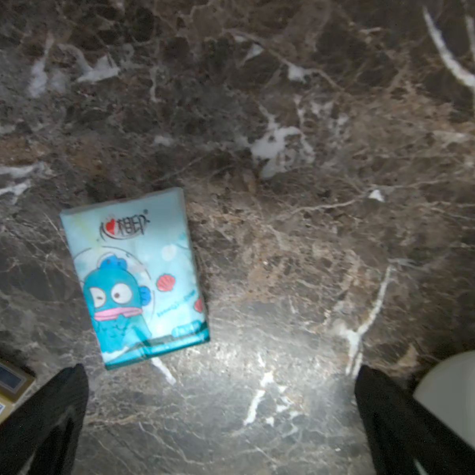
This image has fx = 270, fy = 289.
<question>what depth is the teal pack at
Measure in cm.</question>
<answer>11.8 centimetres</answer>
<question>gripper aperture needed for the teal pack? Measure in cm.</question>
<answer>5.1 centimetres</answer>
